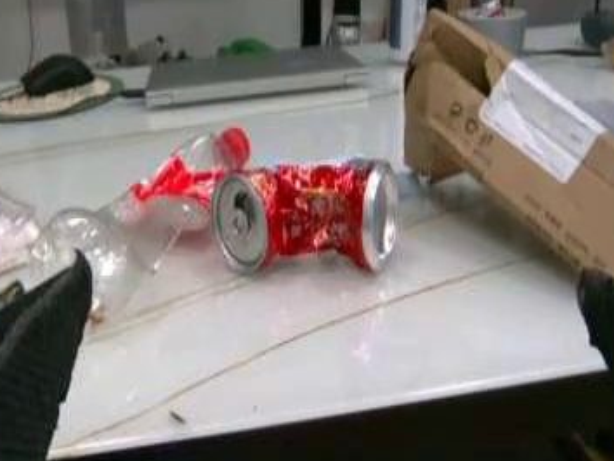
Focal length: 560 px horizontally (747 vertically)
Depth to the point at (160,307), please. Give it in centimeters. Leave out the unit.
36.6

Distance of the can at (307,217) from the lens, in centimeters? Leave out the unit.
40.0

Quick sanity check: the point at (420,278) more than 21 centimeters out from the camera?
yes

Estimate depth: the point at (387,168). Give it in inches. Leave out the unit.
15.1

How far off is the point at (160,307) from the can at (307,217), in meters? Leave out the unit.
0.114

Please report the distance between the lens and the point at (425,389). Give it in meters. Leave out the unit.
0.298

